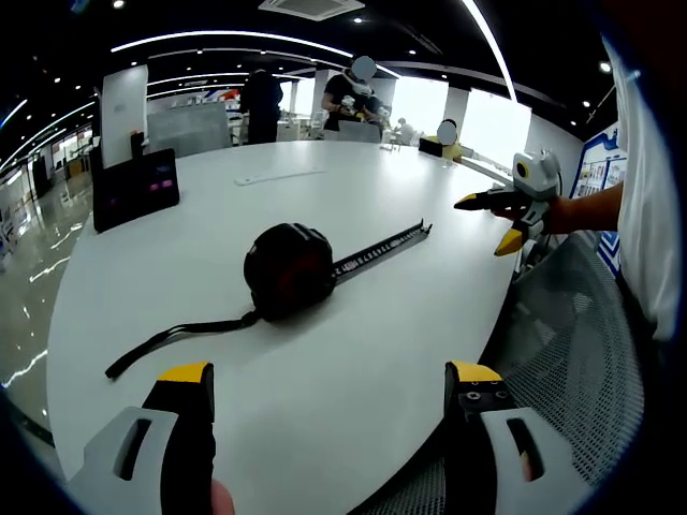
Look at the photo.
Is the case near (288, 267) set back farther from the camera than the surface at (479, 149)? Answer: No
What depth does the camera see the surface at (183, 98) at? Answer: Roughly 386.5 centimeters
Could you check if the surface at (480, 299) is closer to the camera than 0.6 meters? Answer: Yes
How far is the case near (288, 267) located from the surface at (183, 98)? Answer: Roughly 707.1 centimeters
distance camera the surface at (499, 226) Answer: Roughly 56.0 centimeters
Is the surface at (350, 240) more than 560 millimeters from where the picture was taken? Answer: No
